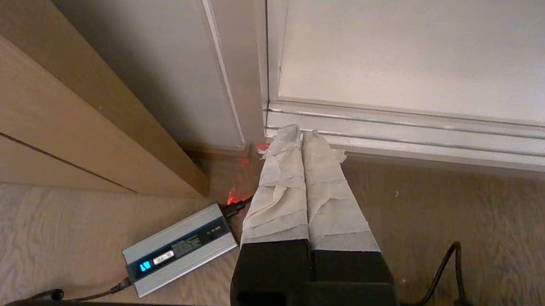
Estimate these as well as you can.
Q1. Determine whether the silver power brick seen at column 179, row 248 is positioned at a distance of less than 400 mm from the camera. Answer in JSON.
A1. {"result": false}

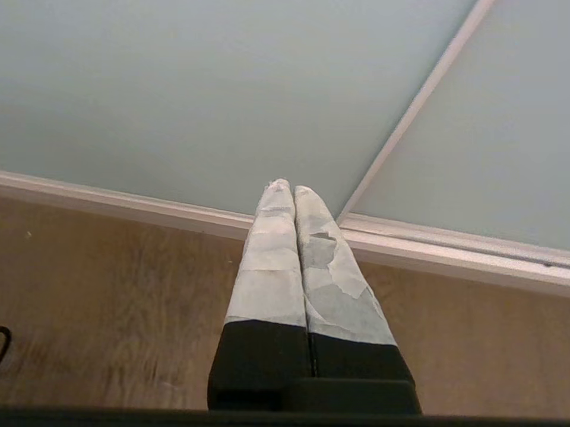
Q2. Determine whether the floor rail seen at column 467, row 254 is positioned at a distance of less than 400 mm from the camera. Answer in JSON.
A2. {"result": false}

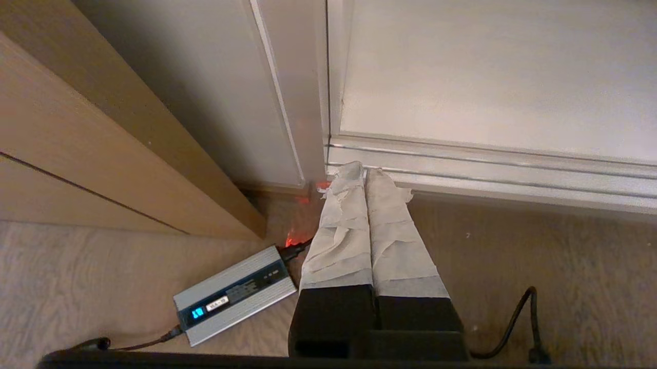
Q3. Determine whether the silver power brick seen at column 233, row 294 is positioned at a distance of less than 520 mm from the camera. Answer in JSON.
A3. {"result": false}

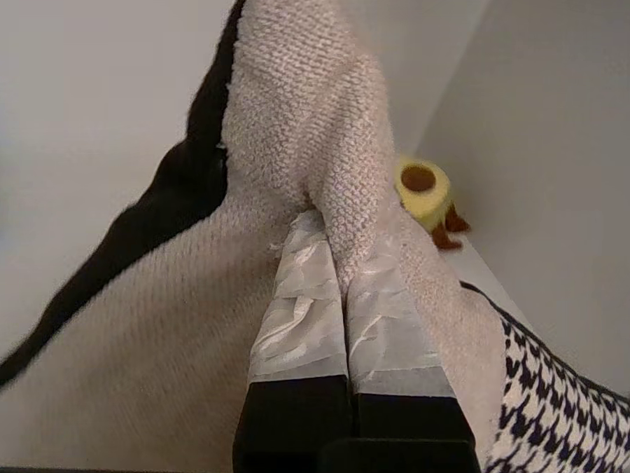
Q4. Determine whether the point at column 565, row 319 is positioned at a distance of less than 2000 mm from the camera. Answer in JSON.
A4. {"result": true}

